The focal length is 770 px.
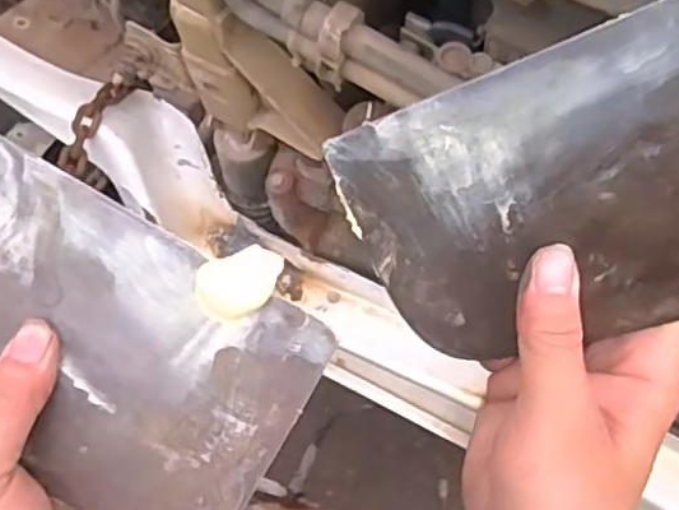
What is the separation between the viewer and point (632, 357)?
269 millimetres

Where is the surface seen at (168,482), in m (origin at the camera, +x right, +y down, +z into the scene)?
(-0.063, 0.085, 0.294)

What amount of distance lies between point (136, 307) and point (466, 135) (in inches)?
5.55

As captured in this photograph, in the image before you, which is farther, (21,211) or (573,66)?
(21,211)

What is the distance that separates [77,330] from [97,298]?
1.5 centimetres

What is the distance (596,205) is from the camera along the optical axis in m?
0.264

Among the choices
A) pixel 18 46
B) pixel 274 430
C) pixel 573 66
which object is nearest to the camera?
pixel 573 66

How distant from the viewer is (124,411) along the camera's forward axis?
0.300m

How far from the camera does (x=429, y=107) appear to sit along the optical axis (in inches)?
10.92

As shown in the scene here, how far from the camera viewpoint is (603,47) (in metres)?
0.246

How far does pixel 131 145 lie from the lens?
1123 millimetres

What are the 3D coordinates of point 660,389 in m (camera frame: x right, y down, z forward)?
(0.114, 0.048, 0.264)

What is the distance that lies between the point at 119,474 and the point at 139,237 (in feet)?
0.295

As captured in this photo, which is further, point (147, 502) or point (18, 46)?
point (18, 46)

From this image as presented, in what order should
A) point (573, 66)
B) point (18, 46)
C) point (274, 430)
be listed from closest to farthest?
point (573, 66), point (274, 430), point (18, 46)

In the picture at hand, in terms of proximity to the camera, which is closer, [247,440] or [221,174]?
[247,440]

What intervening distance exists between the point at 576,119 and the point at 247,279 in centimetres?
13.2

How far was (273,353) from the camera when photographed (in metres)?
0.292

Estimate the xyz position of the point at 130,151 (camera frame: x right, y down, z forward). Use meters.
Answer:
(-0.293, -0.147, 1.120)

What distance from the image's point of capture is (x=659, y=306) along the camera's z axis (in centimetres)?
26.5

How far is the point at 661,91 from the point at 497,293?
0.310ft

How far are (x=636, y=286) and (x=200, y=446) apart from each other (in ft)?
0.562

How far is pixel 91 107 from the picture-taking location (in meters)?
1.068
